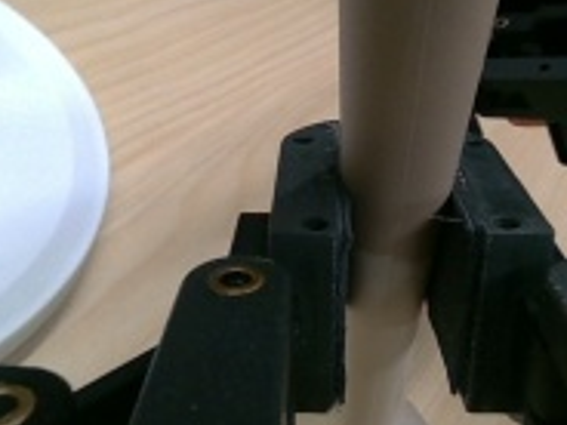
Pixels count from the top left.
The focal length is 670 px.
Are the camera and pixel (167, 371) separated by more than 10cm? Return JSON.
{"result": false}

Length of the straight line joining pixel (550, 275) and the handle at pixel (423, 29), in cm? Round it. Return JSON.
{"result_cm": 3}

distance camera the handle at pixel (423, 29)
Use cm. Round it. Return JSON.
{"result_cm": 7}

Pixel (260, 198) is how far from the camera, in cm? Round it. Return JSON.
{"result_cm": 30}

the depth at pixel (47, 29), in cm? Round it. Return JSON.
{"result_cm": 31}

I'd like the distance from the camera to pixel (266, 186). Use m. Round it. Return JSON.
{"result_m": 0.31}

